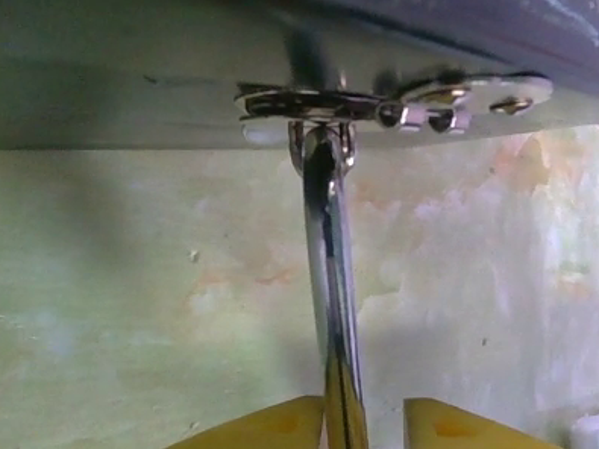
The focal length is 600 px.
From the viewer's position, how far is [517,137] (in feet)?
0.90

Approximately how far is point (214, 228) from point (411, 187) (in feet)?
0.28

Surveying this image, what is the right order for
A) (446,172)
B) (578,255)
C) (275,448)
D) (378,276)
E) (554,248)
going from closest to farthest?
(275,448), (378,276), (446,172), (554,248), (578,255)

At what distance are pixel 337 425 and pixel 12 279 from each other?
0.06 meters

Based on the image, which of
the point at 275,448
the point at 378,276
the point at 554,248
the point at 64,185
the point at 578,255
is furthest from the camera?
the point at 578,255

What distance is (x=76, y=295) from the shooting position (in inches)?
4.37

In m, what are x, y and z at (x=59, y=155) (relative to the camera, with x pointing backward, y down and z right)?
(-0.109, -0.012, -0.042)

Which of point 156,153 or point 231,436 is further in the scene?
point 156,153

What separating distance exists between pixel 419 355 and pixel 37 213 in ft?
0.44

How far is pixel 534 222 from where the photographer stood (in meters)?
0.29

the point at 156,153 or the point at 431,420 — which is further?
the point at 156,153

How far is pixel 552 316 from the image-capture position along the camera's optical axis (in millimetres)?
301

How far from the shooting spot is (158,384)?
0.404ft

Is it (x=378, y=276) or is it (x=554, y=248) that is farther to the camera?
(x=554, y=248)

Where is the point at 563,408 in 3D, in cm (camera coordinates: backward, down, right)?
(-30.7, 9.8, 14.0)

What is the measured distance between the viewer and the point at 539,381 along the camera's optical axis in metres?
0.28

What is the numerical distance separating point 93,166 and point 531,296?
226 millimetres

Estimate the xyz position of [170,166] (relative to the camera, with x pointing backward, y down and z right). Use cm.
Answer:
(-12.7, -1.2, -2.6)

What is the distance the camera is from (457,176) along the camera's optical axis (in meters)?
0.23

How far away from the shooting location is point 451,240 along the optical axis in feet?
0.72

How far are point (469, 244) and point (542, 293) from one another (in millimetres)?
84

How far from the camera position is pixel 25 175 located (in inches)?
4.12
